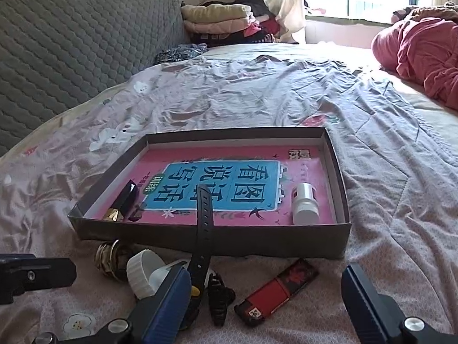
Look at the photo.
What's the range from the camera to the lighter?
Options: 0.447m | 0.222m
0.222m
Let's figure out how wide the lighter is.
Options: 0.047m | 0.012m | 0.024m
0.024m
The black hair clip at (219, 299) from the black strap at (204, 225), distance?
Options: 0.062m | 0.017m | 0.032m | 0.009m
0.062m
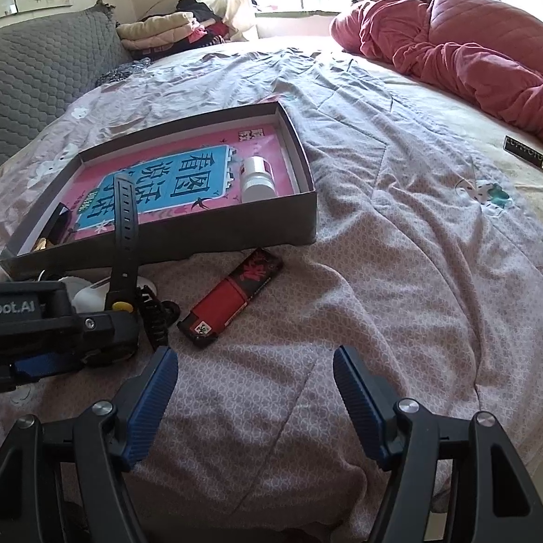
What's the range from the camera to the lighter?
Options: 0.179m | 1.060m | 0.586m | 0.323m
0.179m
